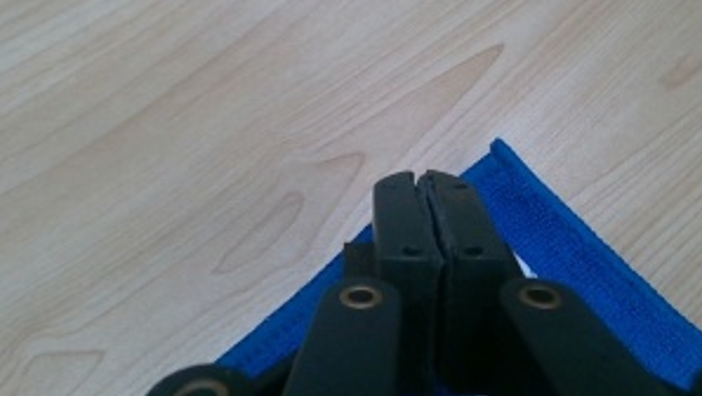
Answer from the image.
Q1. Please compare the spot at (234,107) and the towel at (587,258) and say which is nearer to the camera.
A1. The towel at (587,258).

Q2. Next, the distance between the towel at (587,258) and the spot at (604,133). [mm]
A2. 52 millimetres.

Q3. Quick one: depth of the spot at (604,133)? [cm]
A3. 18.0 centimetres.

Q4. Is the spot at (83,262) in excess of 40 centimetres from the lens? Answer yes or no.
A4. No.

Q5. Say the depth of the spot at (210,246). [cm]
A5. 16.2 centimetres.

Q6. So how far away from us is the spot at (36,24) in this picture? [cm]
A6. 19.4 centimetres.

